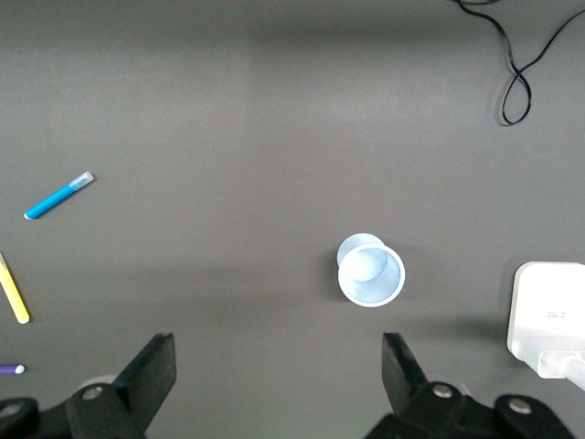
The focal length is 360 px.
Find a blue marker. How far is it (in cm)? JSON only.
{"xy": [86, 177], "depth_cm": 56.6}
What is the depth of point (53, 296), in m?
0.605
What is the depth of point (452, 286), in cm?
58.3
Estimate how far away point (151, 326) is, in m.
0.610
